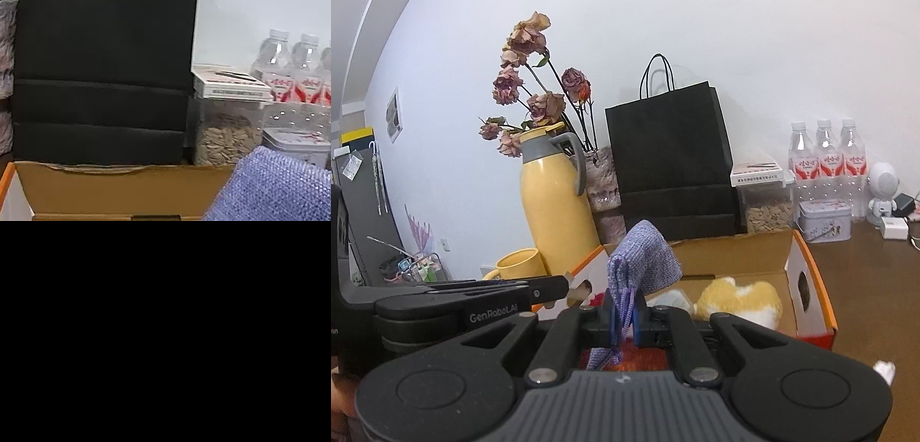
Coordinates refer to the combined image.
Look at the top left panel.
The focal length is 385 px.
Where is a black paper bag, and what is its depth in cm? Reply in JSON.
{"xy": [105, 48], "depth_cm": 51.7}
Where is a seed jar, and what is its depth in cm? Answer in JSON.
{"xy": [226, 132], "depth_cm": 56.2}
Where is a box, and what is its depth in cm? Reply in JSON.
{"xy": [91, 178], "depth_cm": 41.3}
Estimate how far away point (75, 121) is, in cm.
54.9
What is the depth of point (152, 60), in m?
0.52
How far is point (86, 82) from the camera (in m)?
0.53
